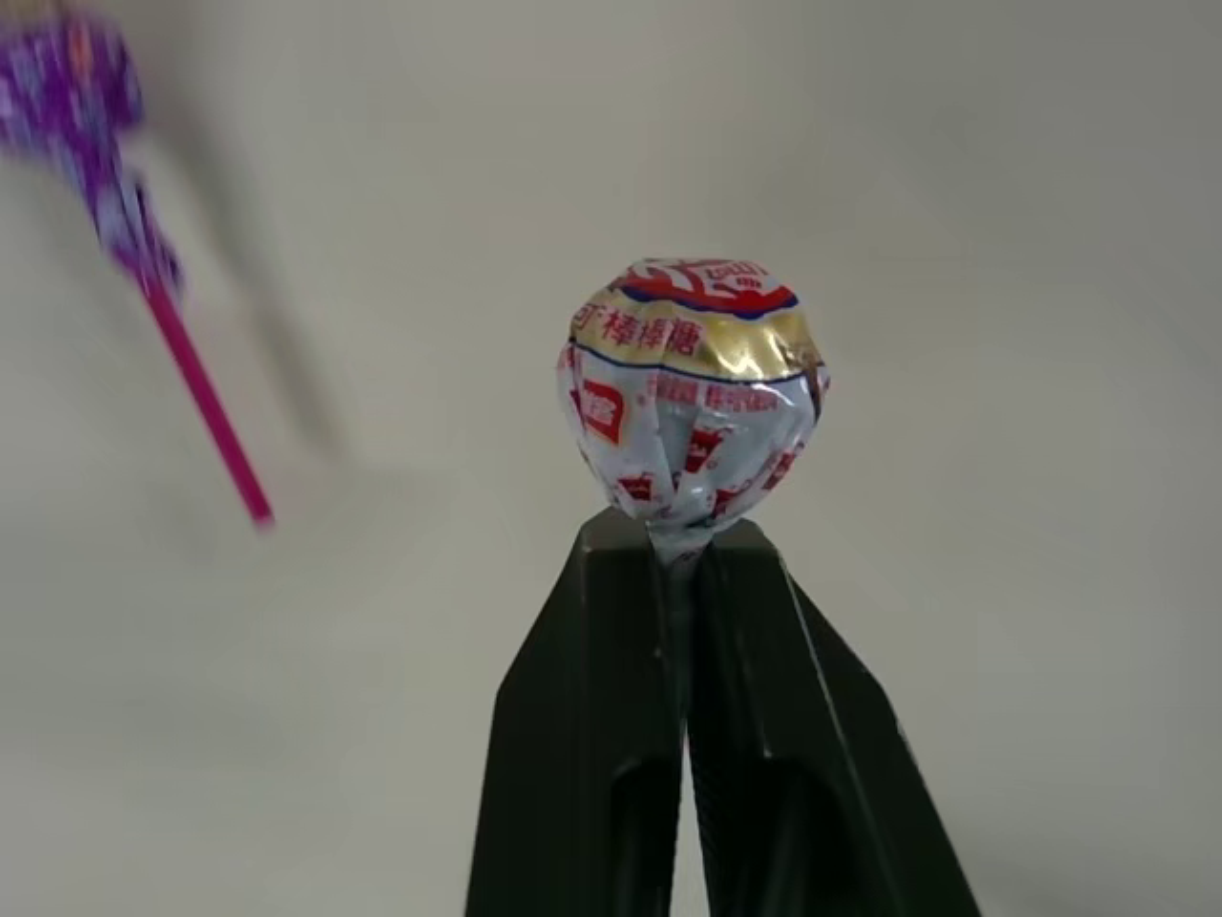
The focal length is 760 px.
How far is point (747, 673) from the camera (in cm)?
6.7
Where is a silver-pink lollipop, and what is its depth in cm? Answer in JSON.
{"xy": [694, 413], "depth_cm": 7.4}
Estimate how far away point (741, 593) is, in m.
0.076
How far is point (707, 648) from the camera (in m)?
0.075
